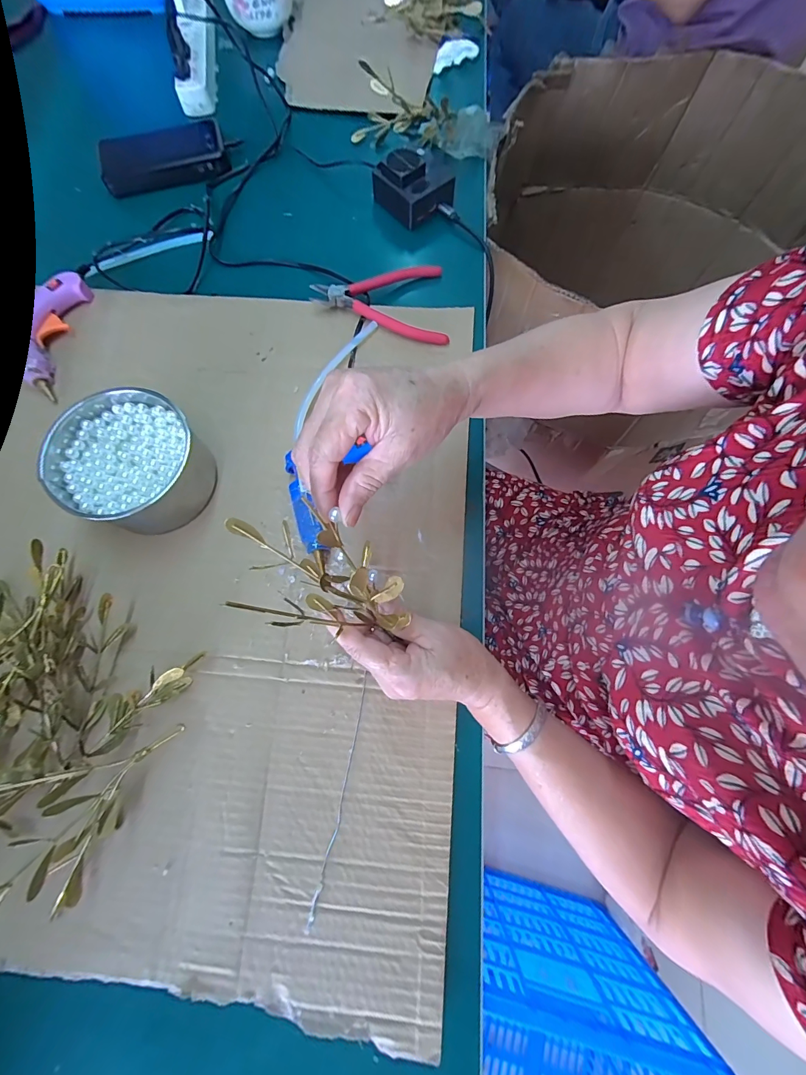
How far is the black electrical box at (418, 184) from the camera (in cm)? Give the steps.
Endpoints: (372, 186), (455, 186)
Actual size ≈ 10.1 cm
Apparent size = 455 - 372 = 83 px
Focal length ≈ 390 px
Distance = focal length · actual size / apparent size = 390 · 10.1 / 83 = 47.5 cm
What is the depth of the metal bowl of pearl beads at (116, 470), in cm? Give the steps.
Endpoints: (37, 463), (216, 463)
Actual size ≈ 16.6 cm
Apparent size = 216 - 37 = 179 px
Distance = focal length · actual size / apparent size = 390 · 16.6 / 179 = 36.2 cm
